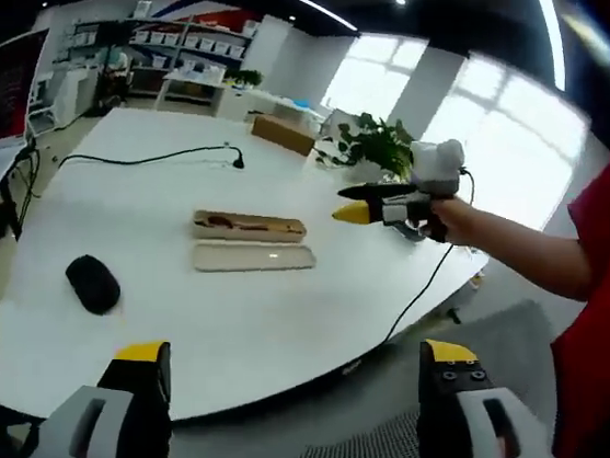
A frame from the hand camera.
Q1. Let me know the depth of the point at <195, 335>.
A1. 24.8 centimetres.

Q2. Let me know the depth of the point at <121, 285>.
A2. 24.1 centimetres.

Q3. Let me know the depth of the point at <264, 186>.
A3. 63.9 centimetres.

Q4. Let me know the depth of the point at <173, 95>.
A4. 407.6 centimetres.

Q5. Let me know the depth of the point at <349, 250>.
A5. 56.8 centimetres.

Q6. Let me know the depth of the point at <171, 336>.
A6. 23.1 centimetres.

